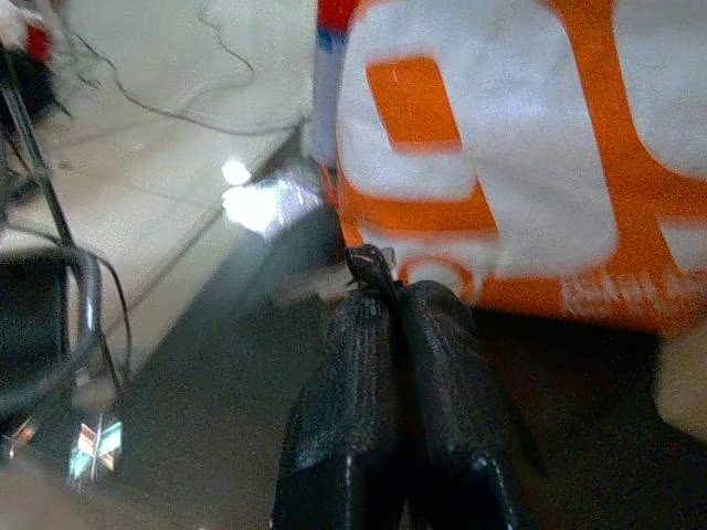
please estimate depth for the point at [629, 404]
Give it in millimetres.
262 millimetres.
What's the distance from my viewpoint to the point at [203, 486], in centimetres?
22.3 centimetres.
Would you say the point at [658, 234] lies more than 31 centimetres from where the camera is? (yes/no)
No.
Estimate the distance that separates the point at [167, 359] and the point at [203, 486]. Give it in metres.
0.083 metres.
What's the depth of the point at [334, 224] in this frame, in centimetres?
36.8 centimetres.
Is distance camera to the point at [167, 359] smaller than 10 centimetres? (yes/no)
No.
